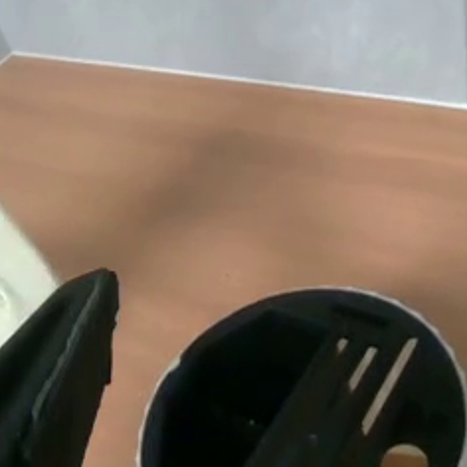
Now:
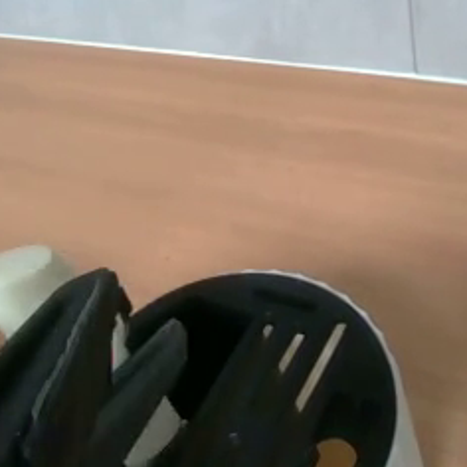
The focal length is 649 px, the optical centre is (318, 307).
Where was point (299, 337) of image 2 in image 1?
[372, 350]
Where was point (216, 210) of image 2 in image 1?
[275, 231]
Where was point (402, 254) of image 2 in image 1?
[455, 278]
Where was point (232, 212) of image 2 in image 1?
[290, 233]
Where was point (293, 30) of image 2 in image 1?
[353, 61]
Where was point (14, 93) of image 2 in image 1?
[84, 114]
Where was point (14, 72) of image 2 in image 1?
[84, 94]
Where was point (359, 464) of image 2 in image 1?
out of view
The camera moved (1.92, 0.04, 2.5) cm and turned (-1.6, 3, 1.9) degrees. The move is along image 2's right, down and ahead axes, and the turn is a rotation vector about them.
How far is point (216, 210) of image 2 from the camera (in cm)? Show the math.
In image 1: (275, 231)
Lens distortion: small
Corrected for the turn = (275, 231) rotated by (1.6, -3, -1.9) degrees = (238, 214)
Parallax in x = 238 - 216 = 22 px
Pixels from centre = 238 - 318 = -80 px
Depth = (focal length * move right - pixels from centre * move ahead) / parallax = (649 * 1.92 - (-80) * 2.5) / 22 = (1246.08 - (-200)) / 22 = 1446.08 / 22 = 65.7 cm
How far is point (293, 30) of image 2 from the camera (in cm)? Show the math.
In image 1: (353, 61)
Lens distortion: small
Corrected for the turn = (353, 61) rotated by (1.6, -3, -1.9) degrees = (311, 40)
Parallax in x = 311 - 293 = 18 px
Pixels from centre = 311 - 318 = -7 px
Depth = (focal length * move right - pixels from centre * move ahead) / parallax = (649 * 1.92 - (-7) * 2.5) / 18 = (1246.08 - (-17.5)) / 18 = 1263.58 / 18 = 70.2 cm
